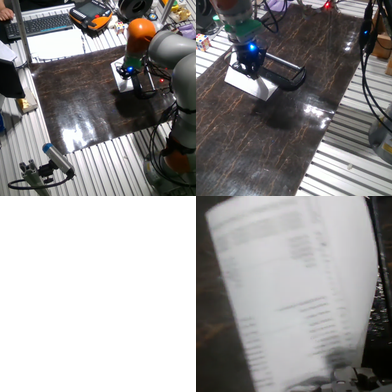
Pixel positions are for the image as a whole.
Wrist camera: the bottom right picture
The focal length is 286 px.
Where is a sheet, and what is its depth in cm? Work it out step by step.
Pixel: (294, 291)
Endpoints: (231, 304), (376, 262)
Apparent size = sqrt((376 - 231)^2 + (304 - 262)^2) = 151 px
Physical size ≈ 14.5 cm
Distance from the camera = focal length * physical size / apparent size = 286 * 14.5 / 151 = 27.5 cm
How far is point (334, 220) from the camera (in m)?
0.27
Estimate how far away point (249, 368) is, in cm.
28.0
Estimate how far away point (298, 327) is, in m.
0.28
